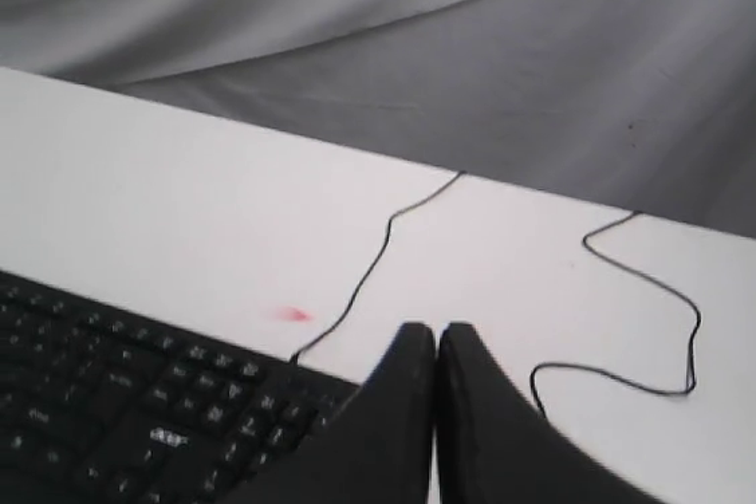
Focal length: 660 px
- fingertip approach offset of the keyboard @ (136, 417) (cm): 23
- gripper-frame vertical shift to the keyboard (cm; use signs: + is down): 17
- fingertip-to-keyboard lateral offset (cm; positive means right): -17
